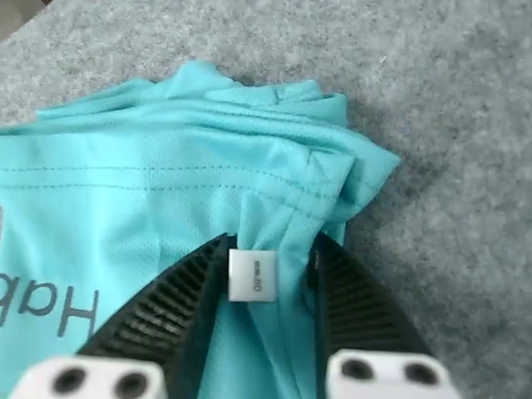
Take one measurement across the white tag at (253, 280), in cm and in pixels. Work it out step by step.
Actual size ~ 1.6 cm
Edges: (253, 250), (253, 301)
Size in the image = 301 - 250 = 51 px
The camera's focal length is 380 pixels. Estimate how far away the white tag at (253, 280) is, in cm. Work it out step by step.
Distance = focal length * actual size / size in the image = 380 * 1.6 / 51 = 11.9 cm
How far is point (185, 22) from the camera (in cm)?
17.5
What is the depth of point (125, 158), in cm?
13.9
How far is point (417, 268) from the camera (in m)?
0.134
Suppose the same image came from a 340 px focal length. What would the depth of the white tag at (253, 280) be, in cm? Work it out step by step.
Distance = focal length * actual size / size in the image = 340 * 1.6 / 51 = 10.7 cm
